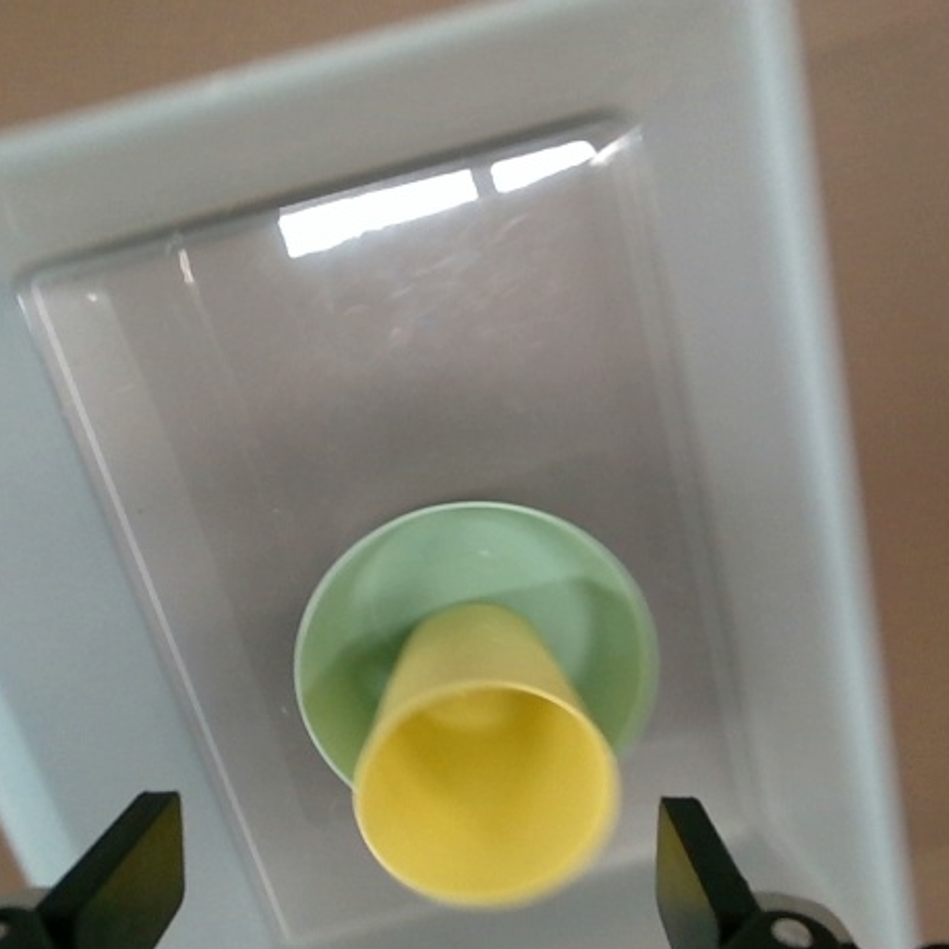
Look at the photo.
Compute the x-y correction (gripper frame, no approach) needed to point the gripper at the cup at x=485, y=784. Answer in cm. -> right by 1.4 centimetres / down by 4.4 centimetres
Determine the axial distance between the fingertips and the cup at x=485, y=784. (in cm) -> roughly 11.0 centimetres
